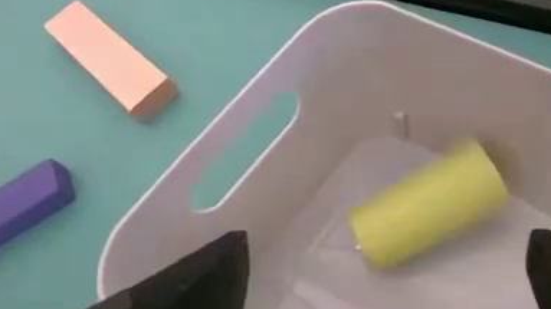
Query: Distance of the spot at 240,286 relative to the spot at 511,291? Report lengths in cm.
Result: approximately 13.2 cm
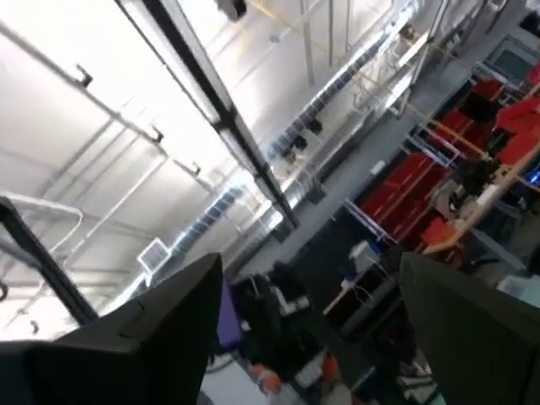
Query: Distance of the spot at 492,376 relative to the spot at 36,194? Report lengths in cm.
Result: approximately 316.3 cm
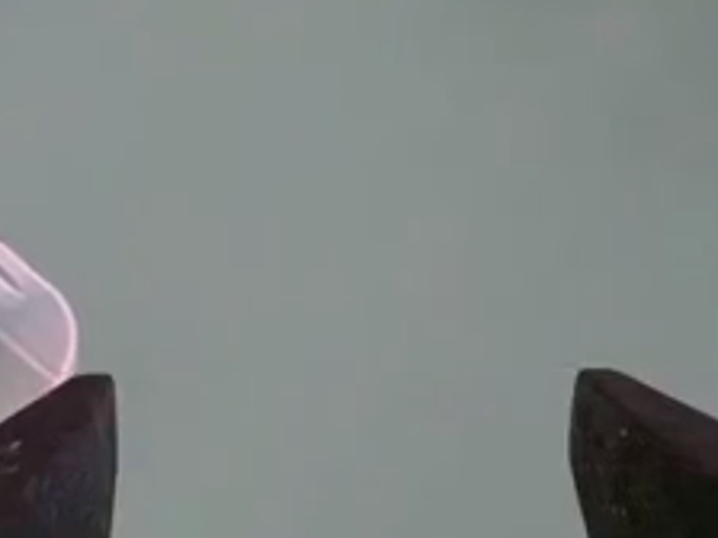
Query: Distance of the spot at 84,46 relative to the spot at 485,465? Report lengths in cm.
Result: approximately 25.0 cm
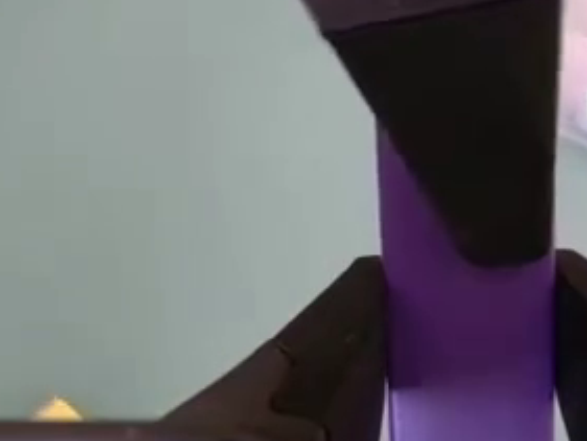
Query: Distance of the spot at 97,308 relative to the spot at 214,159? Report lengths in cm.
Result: approximately 9.6 cm
